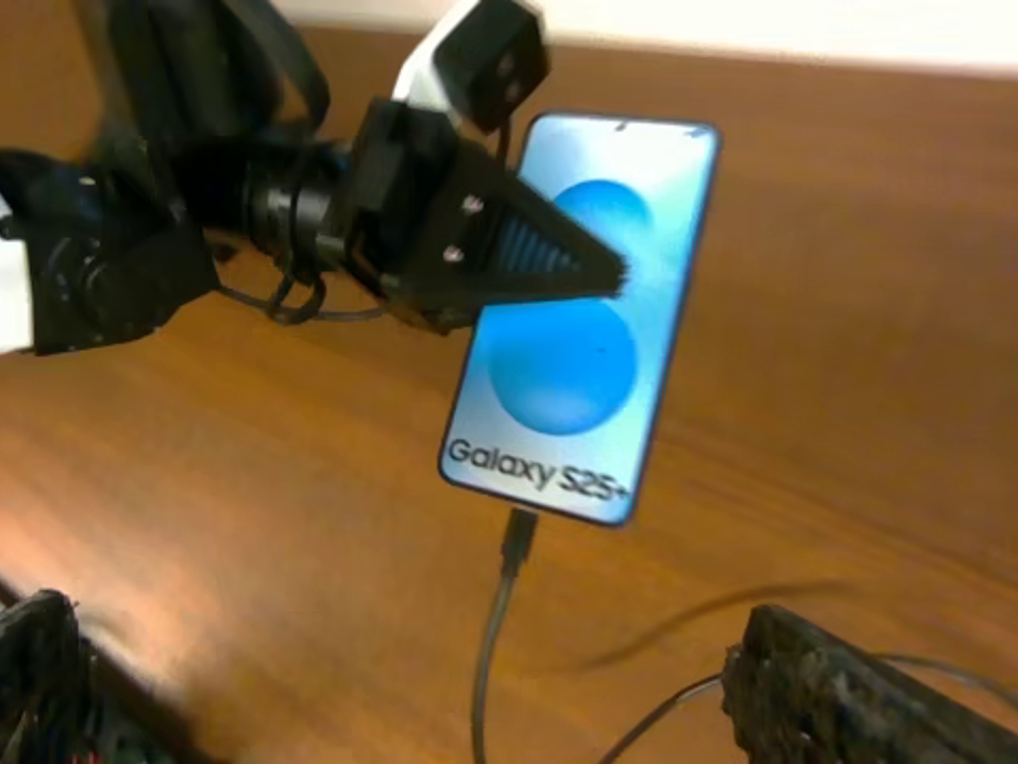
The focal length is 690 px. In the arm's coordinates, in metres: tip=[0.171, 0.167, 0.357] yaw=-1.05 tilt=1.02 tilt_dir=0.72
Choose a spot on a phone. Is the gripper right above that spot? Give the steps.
Phone: pixel (590, 351)
Spot straight below the gripper: below the image
Error right in the image ≈ 0.028 m
Error up in the image ≈ 0.127 m
Image right, in the arm's axes = (cos(yaw), sin(yaw)) = (cos(-1.05), sin(-1.05)) = (0.498, -0.867)
Image up, in the arm's axes = (-sin(yaw), cos(yaw)) = (0.867, 0.498)
Move = error right × image right + error up × image up = 0.028 × (0.498, -0.867) + 0.127 × (0.867, 0.498) = (0.124, 0.039) m
New position = tip + move = (0.171, 0.167) + (0.124, 0.039) = (0.295, 0.206) m
Length of the move = √(0.124² + 0.039²) = 0.130 m
Lined up (within 0.02 m)? 0.130 ≥ 0.02, so no
